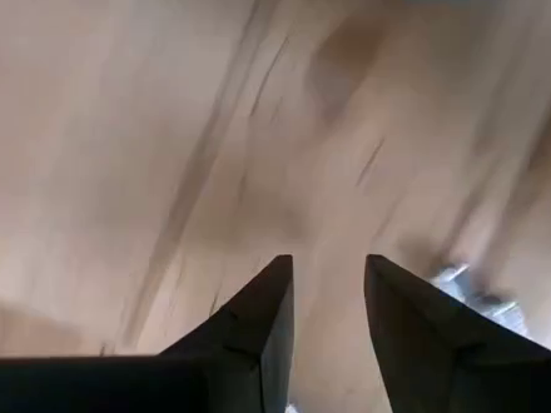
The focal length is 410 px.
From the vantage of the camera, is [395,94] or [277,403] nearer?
[277,403]

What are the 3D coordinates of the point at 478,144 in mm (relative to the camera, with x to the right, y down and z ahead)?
(65, -20, 126)

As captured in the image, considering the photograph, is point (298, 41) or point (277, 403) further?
point (298, 41)

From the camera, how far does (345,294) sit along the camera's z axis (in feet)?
0.422

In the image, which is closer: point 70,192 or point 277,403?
point 277,403

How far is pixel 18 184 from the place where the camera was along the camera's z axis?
11.9cm

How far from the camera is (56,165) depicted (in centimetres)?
11.9

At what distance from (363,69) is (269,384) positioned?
0.095 m

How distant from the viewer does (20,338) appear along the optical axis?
0.408 ft

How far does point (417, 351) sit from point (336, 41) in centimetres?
9.0

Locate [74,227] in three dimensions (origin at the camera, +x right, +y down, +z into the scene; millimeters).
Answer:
(-58, 6, 121)

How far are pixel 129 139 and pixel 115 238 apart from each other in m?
0.029

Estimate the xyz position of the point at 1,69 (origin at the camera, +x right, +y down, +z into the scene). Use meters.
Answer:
(-0.076, -0.038, 0.115)

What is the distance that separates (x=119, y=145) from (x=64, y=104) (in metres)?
0.019

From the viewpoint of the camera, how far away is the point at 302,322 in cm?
12.9

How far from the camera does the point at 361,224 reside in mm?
126

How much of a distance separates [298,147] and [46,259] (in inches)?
3.20

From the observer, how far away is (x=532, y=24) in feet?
0.405

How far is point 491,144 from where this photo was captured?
0.415ft

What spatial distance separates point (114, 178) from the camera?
12.0cm

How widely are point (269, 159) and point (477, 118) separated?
6.7 centimetres
